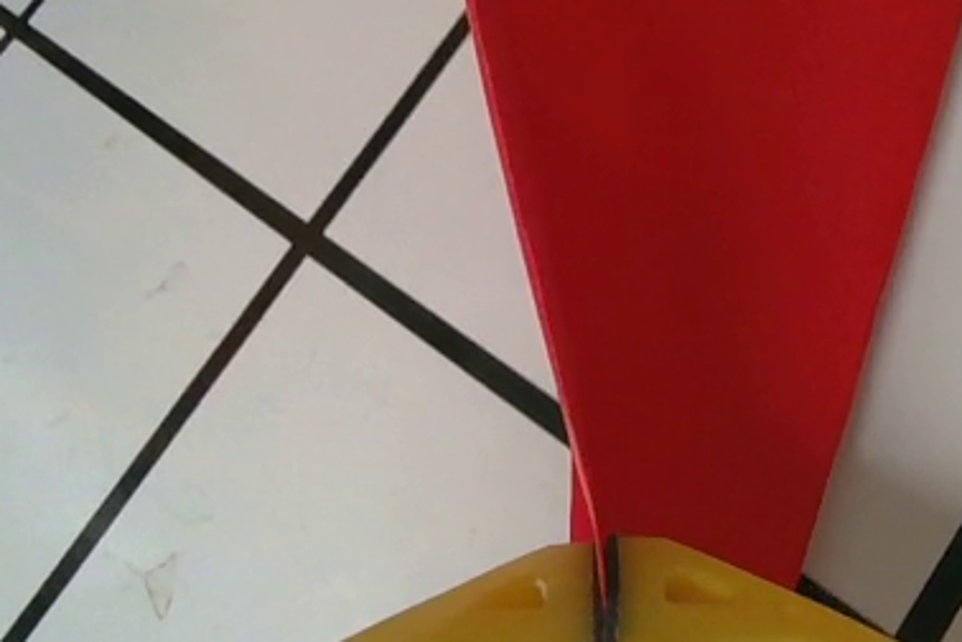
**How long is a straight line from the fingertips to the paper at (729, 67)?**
The fingertips are 0.069 m from the paper at (729, 67).

